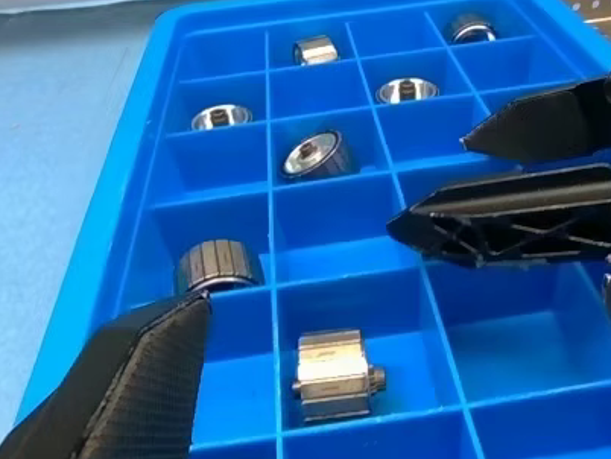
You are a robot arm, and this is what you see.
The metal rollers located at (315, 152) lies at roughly 11 in from the camera.
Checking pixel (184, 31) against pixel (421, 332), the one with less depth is pixel (421, 332).
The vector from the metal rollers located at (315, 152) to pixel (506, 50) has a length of 5 in.
